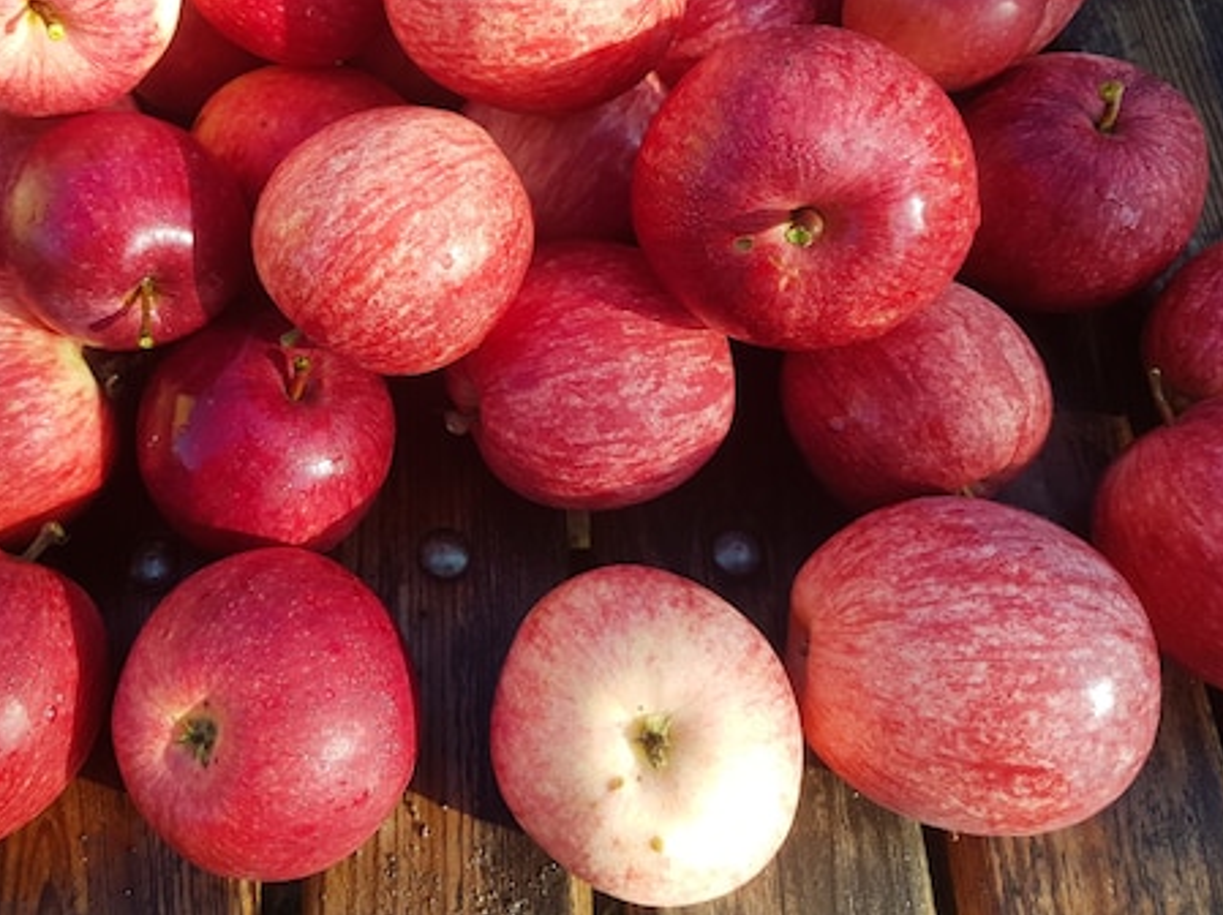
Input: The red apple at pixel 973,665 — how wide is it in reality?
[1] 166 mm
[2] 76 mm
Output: [2]
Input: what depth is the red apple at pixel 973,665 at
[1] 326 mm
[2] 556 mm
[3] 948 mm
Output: [1]
